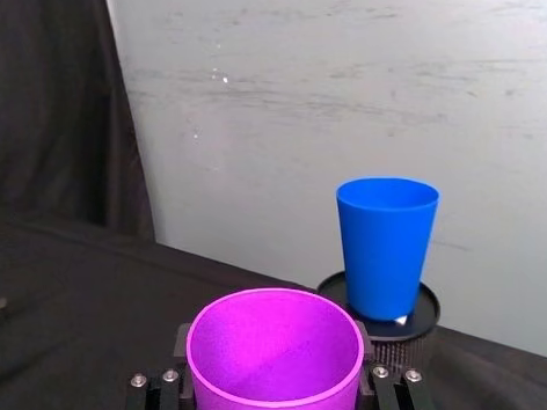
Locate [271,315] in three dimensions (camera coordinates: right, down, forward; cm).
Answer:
(-0.1, 3.9, 16.1)

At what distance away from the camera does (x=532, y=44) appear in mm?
558

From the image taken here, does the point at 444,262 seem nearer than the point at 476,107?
No

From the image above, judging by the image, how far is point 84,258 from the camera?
593mm

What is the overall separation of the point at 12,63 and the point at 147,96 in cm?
27.1

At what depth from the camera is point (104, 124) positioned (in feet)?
3.019

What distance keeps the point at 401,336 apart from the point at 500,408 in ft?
0.439

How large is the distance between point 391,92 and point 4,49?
0.632m

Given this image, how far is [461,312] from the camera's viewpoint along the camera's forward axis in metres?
0.735

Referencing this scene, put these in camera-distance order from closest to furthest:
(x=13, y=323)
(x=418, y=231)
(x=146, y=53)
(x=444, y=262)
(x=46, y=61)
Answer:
(x=418, y=231)
(x=13, y=323)
(x=444, y=262)
(x=46, y=61)
(x=146, y=53)

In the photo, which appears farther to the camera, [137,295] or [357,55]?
[357,55]

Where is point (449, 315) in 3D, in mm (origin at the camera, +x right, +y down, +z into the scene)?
(277, 175, 749)

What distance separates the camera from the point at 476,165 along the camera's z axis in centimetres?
64.2

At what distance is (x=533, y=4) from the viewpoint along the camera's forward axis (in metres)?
0.543

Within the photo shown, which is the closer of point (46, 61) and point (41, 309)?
point (41, 309)

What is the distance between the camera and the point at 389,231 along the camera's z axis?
276mm

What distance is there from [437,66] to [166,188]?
0.617 m

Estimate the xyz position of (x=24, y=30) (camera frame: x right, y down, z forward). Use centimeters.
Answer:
(-42.9, -30.2, 74.5)

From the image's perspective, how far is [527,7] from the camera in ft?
1.796

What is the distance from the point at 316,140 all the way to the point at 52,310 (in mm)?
474

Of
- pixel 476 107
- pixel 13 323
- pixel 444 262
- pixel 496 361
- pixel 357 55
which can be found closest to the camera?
pixel 496 361

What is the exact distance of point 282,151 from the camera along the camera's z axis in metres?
0.805

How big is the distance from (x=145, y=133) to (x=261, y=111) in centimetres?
31.6
